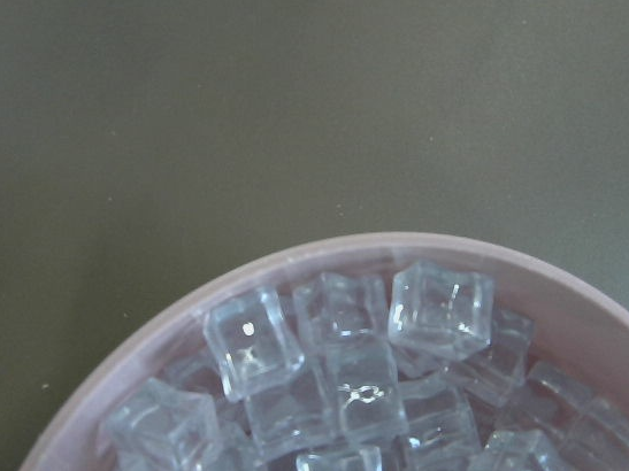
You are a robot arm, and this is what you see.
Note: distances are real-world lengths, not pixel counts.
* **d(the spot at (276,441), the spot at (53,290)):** 0.11 meters
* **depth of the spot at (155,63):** 0.22 meters
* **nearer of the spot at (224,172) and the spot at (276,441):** The spot at (276,441)
